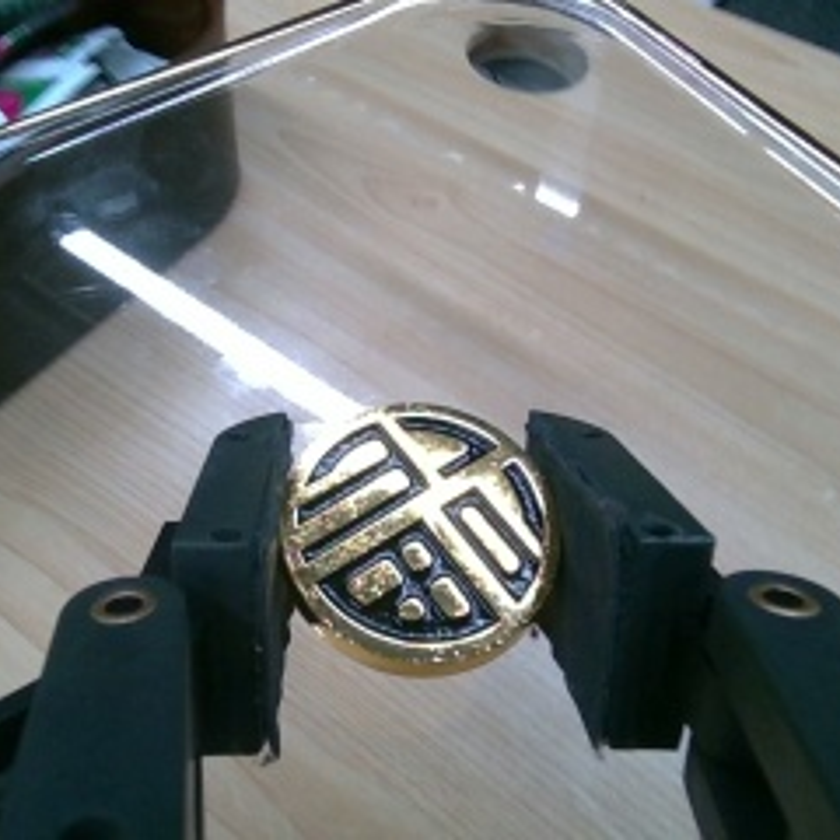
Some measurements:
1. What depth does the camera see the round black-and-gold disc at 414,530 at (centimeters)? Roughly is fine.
Roughly 9 cm.
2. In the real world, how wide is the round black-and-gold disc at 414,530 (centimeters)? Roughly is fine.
3 cm
